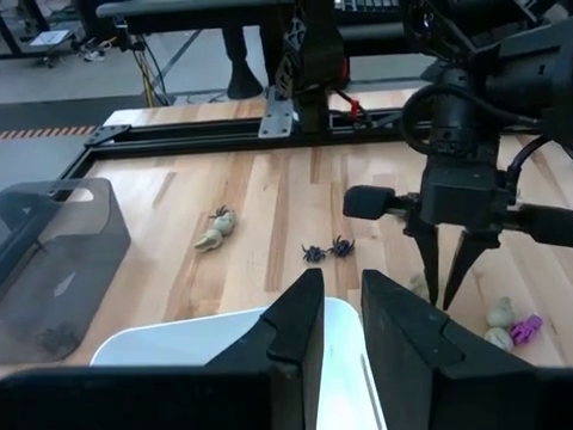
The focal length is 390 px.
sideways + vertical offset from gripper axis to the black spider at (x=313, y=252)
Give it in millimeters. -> Left by 5 millimeters and down by 130 millimeters
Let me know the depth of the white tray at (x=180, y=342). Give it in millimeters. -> 303 millimeters
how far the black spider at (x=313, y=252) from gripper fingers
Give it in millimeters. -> 330 millimeters
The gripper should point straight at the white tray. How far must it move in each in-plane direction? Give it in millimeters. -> Left by 111 millimeters and down by 140 millimeters
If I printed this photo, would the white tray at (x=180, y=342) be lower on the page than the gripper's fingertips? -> Yes
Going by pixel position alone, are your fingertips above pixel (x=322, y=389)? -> Yes
